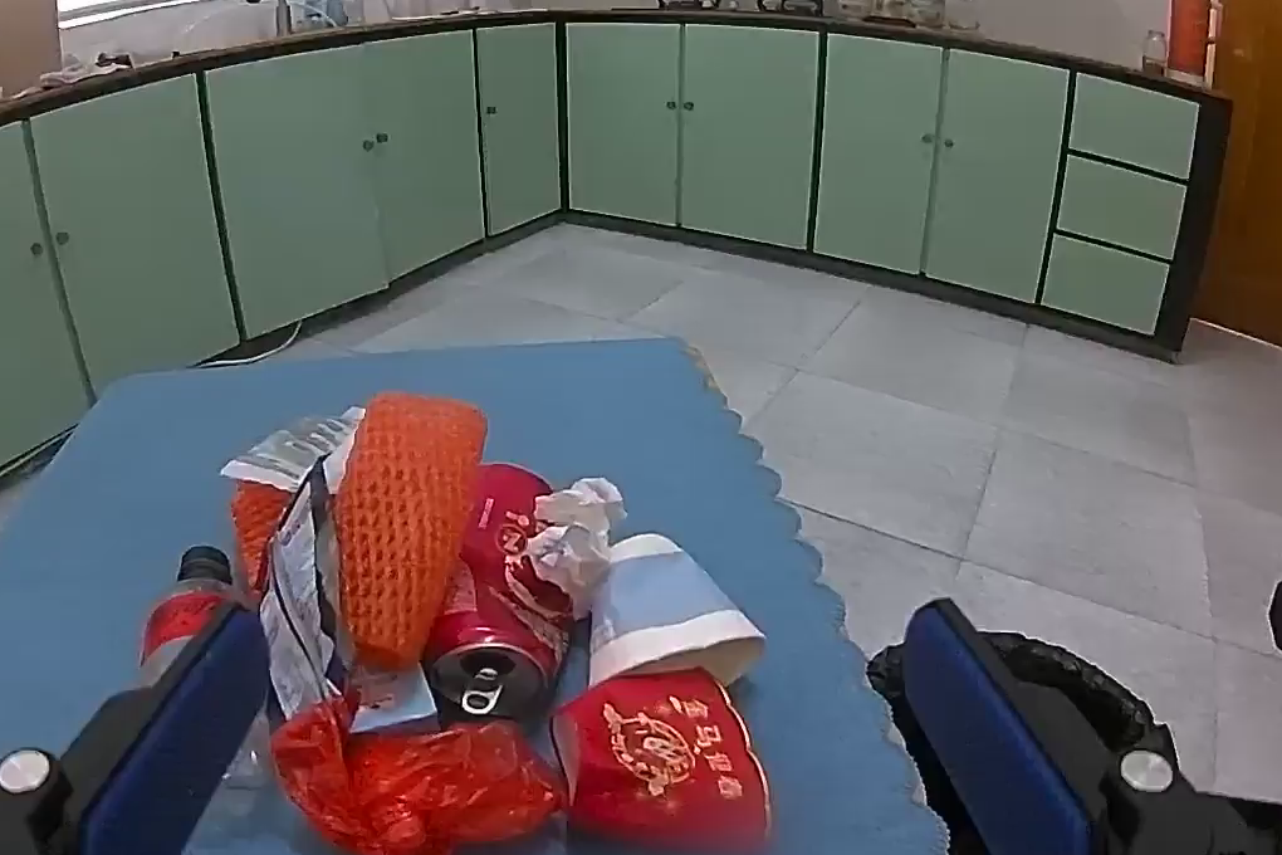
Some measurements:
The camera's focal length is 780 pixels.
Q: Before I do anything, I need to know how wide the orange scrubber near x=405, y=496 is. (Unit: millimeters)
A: 59 mm
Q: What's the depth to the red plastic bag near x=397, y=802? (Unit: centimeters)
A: 24.6 cm
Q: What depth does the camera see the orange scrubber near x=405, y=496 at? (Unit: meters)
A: 0.334 m
